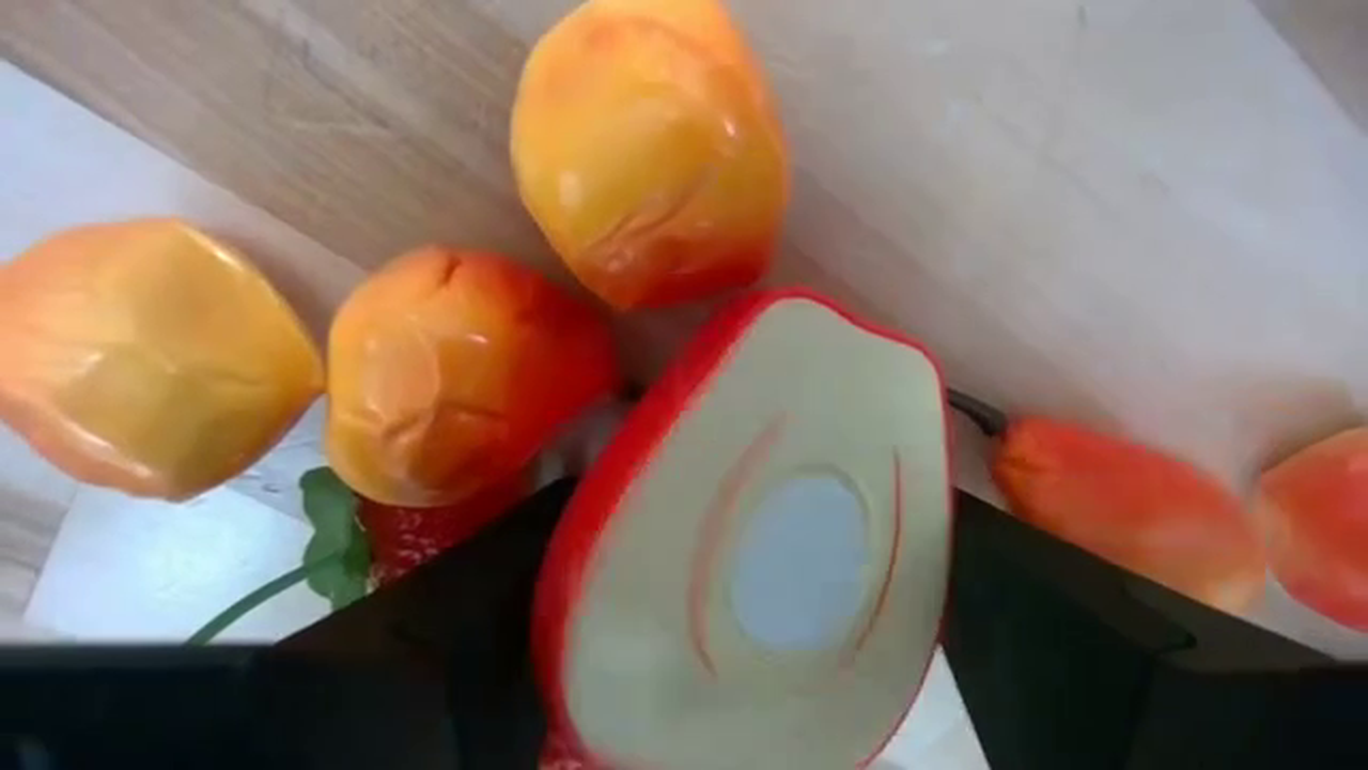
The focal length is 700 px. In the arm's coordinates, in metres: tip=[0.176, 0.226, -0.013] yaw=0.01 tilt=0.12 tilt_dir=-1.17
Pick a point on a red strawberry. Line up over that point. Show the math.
Red strawberry: pixel (411, 533)
Where the gripper would land: (753, 507)
Gap right in the picture ≈ -0.047 m
Gap up in the picture ≈ 0.008 m (measured in the arm's xy plane; from this camera angle, the point appears below the landing spot)
Picture right, in the arm's axes = (cos(yaw), sin(yaw)) = (cos(0.01), sin(0.01)) = (1.000, 0.010)
Picture up, in the arm's axes = (-sin(yaw), cos(yaw)) = (-0.010, 1.000)
Move = gap right · picture right + gap up · picture up = -0.047 · (1.000, 0.010) + 0.008 · (-0.010, 1.000) = (-0.047, 0.008) m
Goal = tip + move = (0.176, 0.226) + (-0.047, 0.008) = (0.129, 0.234) m
Length of the move = √((-0.047)² + 0.008²) = 0.048 m
Lined up to begin with (within 0.02 m)? 0.048 ≥ 0.02, so no
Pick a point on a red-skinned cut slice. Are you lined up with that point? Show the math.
Red-skinned cut slice: pixel (824, 670)
Where the gripper would land: (753, 507)
Gap right in the picture ≈ 0.004 m
Gap up in the picture ≈ 0.001 m
Picture right, in the arm's axes = (cos(yaw), sin(yaw)) = (cos(0.01), sin(0.01)) = (1.000, 0.010)
Picture up, in the arm's axes = (-sin(yaw), cos(yaw)) = (-0.010, 1.000)
Move = gap right · picture right + gap up · picture up = 0.004 · (1.000, 0.010) + 0.001 · (-0.010, 1.000) = (0.004, 0.001) m
Goal = tip + move = (0.176, 0.226) + (0.004, 0.001) = (0.180, 0.227) m
Length of the move = √(0.004² + 0.001²) = 0.004 m
Lined up (within 0.02 m)? 0.004 < 0.02, so yes
